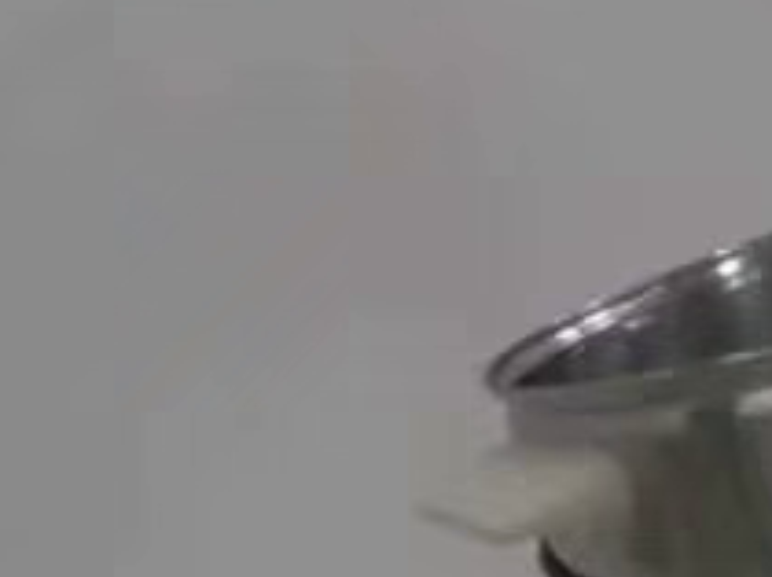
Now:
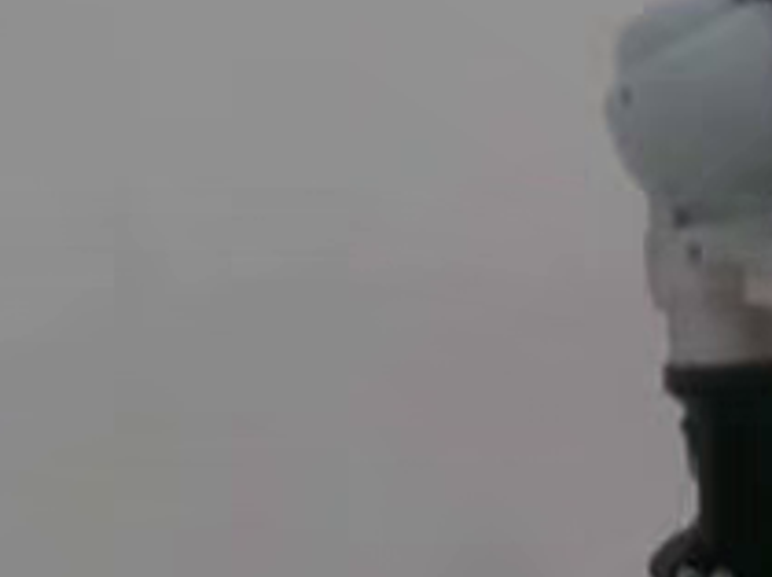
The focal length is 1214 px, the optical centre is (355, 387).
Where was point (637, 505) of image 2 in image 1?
[612, 149]
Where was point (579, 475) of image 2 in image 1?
[551, 122]
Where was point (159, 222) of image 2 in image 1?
out of view
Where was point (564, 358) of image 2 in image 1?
out of view
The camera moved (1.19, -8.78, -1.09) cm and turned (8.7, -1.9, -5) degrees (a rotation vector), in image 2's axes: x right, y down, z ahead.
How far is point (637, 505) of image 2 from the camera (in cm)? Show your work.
Same point in image 1: (612, 149)
Lens distortion: small
Corrected for the turn = (612, 149) rotated by (-8.7, 1.9, 5) degrees = (661, 360)
Disparity in y = 360 − 505 = -145 px
Pixels from centre = 360 − 387 = -27 px
Depth = (focal length × move down − pixels from centre × move ahead) ÷ disparity = (1214 × (-8.78) − (-27) × (-1.09)) ÷ (-145) = (-10658.92 − 29.43) ÷ (-145) = -10688.35 ÷ (-145) = 73.7 cm
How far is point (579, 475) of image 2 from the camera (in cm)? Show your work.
Same point in image 1: (551, 122)
Lens distortion: small
Corrected for the turn = (551, 122) rotated by (-8.7, 1.9, 5) degrees = (602, 329)
Disparity in y = 329 − 475 = -146 px
Pixels from centre = 329 − 387 = -58 px
Depth = (focal length × move down − pixels from centre × move ahead) ÷ disparity = (1214 × (-8.78) − (-58) × (-1.09)) ÷ (-146) = (-10658.92 − 63.22) ÷ (-146) = -10722.14 ÷ (-146) = 73.4 cm
